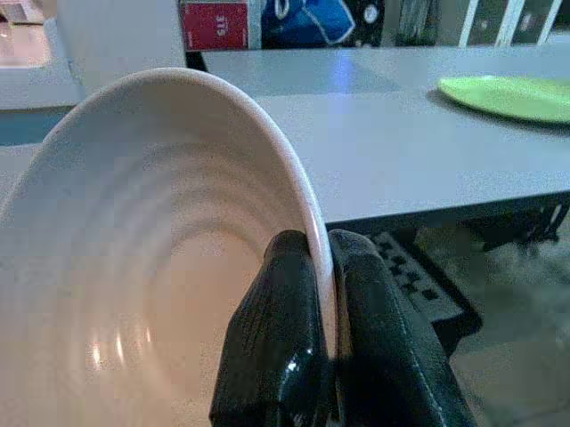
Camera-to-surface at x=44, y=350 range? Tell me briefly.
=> Approximately 0.147 m.
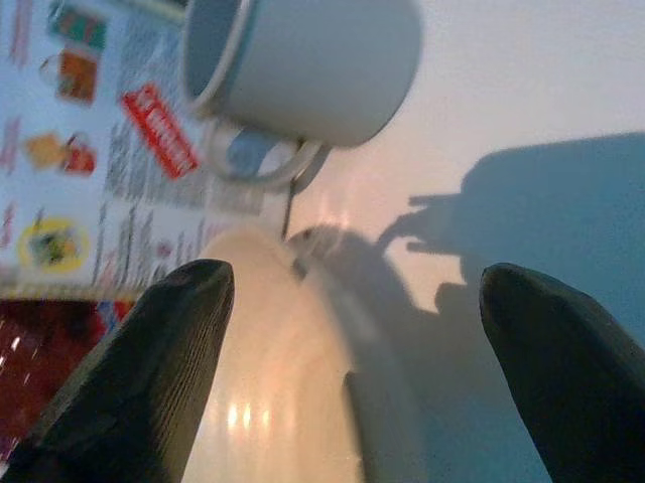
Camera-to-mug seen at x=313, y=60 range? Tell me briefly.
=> Approximately 0.141 m.
